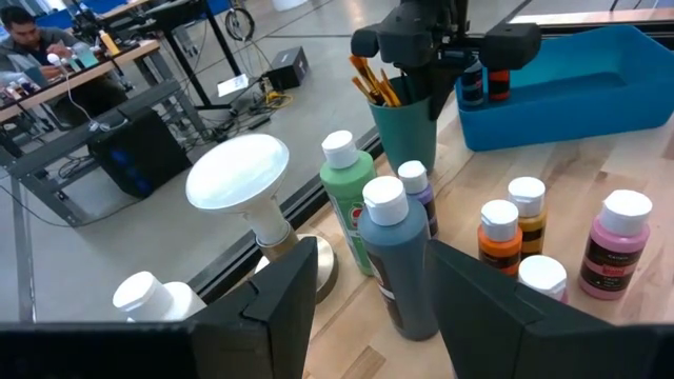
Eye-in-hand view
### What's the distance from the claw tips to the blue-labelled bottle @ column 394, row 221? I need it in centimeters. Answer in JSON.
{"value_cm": 11.9}

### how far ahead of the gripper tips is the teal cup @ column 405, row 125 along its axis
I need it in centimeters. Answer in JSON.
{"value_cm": 30.2}

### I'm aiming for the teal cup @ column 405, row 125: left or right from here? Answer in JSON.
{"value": "right"}

